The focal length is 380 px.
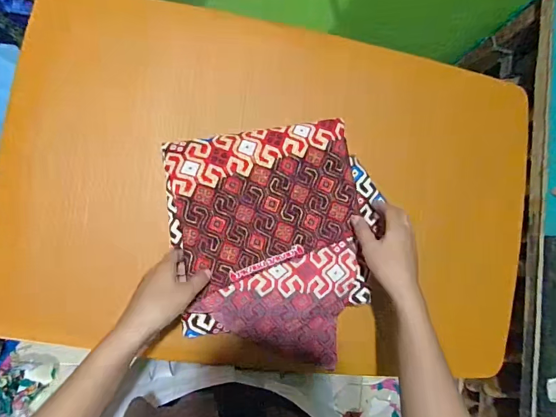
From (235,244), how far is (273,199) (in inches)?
3.07

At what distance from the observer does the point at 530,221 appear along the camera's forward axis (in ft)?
2.519

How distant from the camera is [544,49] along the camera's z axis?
78.4 cm

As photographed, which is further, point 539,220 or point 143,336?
point 539,220

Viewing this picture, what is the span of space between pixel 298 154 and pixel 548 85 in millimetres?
568

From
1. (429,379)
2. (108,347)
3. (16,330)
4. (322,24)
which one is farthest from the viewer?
(322,24)

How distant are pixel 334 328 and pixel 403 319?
5.05 inches

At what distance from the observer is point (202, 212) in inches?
18.78

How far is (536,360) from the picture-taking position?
27.63 inches

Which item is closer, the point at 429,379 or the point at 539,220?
the point at 429,379

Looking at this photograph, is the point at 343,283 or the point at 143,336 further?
the point at 343,283

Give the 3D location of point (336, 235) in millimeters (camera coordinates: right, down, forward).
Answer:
(78, 37, 514)

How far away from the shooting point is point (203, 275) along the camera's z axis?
441 millimetres

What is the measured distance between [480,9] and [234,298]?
3.290 feet

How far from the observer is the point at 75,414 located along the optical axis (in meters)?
0.322

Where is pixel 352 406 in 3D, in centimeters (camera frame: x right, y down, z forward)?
(24.1, 64.6, 119.5)

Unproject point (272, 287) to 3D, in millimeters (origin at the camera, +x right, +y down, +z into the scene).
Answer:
(-7, 102, 481)

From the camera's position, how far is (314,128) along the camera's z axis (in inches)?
20.92

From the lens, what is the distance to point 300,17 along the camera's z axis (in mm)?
995

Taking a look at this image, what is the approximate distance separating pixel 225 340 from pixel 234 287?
0.332ft

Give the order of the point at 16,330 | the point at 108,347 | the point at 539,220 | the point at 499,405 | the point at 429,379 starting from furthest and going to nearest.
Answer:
the point at 499,405
the point at 539,220
the point at 16,330
the point at 429,379
the point at 108,347

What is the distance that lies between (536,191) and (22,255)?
34.49 inches

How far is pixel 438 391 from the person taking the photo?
387mm
